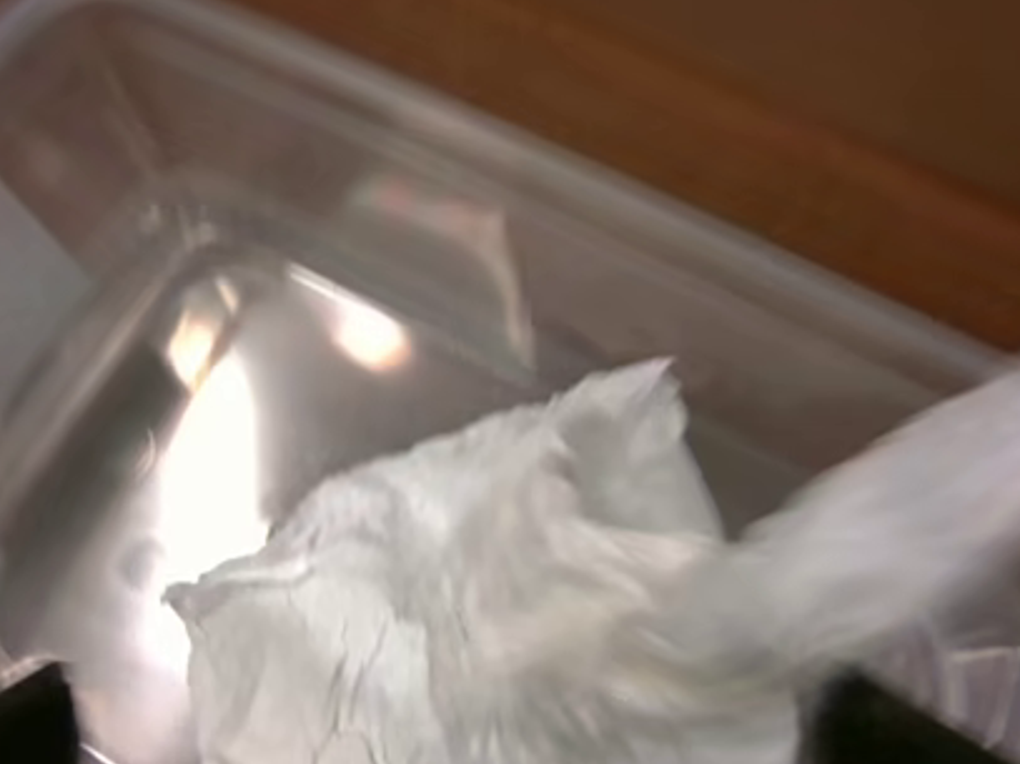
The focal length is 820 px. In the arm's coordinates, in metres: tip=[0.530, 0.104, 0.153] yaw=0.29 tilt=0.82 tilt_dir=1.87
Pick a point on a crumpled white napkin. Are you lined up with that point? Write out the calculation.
Crumpled white napkin: pixel (502, 619)
Where the gripper would land if lowered straight down: (452, 717)
Gap right in the picture ≈ 0.013 m
Gap up in the picture ≈ 0.025 m
Picture right, in the arm's axes = (cos(yaw), sin(yaw)) = (cos(0.29), sin(0.29)) = (0.958, 0.286)
Picture up, in the arm's axes = (-sin(yaw), cos(yaw)) = (-0.286, 0.958)
Move = gap right × picture right + gap up × picture up = 0.013 × (0.958, 0.286) + 0.025 × (-0.286, 0.958) = (0.005, 0.028) m
Target = tip + move = (0.530, 0.104) + (0.005, 0.028) = (0.535, 0.132) m
Length of the move = √(0.005² + 0.028²) = 0.028 m
Lined up (within 0.02 m)? 0.028 ≥ 0.02, so no
